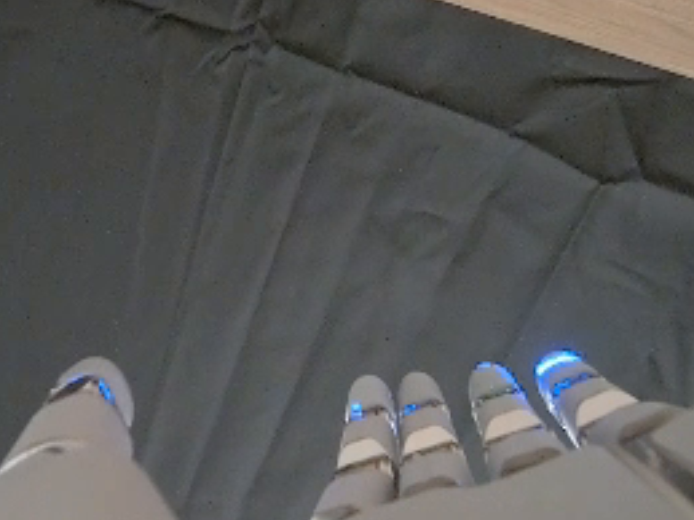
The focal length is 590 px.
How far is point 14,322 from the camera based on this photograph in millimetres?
845

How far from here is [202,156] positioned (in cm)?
73.3

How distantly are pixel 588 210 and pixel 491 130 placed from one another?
0.391ft

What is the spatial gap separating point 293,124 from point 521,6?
27.2 centimetres

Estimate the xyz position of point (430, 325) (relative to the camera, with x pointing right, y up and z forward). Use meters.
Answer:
(0.089, -0.071, 0.682)

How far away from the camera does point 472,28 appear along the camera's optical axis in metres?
0.641

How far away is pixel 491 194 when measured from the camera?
2.138 feet

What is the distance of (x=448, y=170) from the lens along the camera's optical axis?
26.02 inches

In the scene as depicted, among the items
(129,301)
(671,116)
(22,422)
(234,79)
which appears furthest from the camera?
(22,422)

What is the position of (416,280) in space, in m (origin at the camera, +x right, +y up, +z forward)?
(0.073, -0.024, 0.682)

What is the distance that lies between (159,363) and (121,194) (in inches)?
8.42

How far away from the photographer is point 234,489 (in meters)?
0.761

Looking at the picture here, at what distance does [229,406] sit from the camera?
2.483ft

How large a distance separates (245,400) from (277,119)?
32.4 centimetres

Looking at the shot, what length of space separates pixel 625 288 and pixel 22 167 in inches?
30.26

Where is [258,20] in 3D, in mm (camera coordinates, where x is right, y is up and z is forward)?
(-104, 243, 692)

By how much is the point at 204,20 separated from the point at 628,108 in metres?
0.455

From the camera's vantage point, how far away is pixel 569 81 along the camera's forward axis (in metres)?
0.629

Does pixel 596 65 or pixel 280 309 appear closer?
pixel 596 65

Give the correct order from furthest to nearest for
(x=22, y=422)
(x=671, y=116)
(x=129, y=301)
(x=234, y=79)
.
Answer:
1. (x=22, y=422)
2. (x=129, y=301)
3. (x=234, y=79)
4. (x=671, y=116)

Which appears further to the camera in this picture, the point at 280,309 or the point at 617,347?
the point at 280,309

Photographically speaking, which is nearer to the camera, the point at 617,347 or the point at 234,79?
the point at 617,347

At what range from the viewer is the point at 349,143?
0.685m
